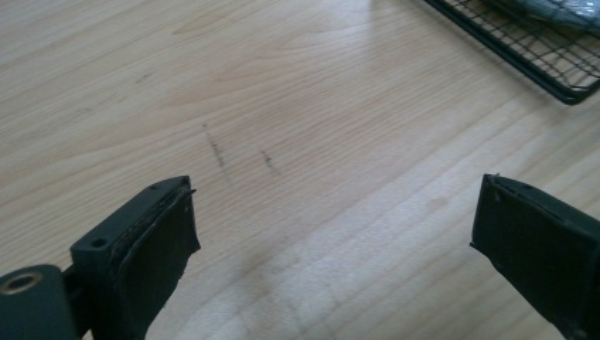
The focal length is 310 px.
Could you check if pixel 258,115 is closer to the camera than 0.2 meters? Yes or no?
yes
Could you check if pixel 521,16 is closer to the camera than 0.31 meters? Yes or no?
yes
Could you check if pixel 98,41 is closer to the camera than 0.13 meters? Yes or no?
no
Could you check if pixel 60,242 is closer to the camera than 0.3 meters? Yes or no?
yes
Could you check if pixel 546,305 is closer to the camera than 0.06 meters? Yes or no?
no
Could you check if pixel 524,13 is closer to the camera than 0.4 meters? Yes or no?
yes
